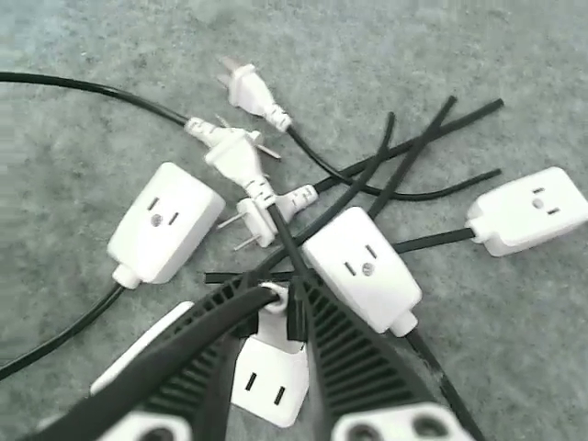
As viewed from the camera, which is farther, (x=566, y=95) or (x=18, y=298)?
(x=566, y=95)

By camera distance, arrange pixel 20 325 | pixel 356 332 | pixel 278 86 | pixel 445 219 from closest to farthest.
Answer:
pixel 356 332 < pixel 20 325 < pixel 445 219 < pixel 278 86

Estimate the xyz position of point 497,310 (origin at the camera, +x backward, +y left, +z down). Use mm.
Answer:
(-196, -92, 42)

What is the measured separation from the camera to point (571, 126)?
0.244 m

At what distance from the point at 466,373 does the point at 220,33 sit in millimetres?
237

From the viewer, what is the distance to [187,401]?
0.081 meters

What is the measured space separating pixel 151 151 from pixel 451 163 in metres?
0.164

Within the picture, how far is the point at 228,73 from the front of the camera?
24.9 centimetres

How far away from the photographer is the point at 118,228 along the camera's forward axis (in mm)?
185

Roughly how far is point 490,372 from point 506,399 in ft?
0.040

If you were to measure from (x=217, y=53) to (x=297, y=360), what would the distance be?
19.0 cm

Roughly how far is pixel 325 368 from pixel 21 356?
152 millimetres

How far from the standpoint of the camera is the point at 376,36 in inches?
10.54

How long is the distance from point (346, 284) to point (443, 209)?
3.06 inches

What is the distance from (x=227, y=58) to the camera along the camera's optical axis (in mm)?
240

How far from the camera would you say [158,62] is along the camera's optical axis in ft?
0.822

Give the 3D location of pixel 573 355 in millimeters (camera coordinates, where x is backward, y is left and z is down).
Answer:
(-189, -123, 61)

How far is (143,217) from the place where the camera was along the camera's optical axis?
0.602 feet

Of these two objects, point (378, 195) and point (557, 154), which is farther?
point (557, 154)

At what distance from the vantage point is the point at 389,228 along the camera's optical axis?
0.693ft

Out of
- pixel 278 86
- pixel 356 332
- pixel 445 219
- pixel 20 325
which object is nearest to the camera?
pixel 356 332

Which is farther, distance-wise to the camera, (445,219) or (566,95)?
(566,95)

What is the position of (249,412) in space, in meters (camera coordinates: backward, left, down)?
(-0.173, 0.022, 0.080)
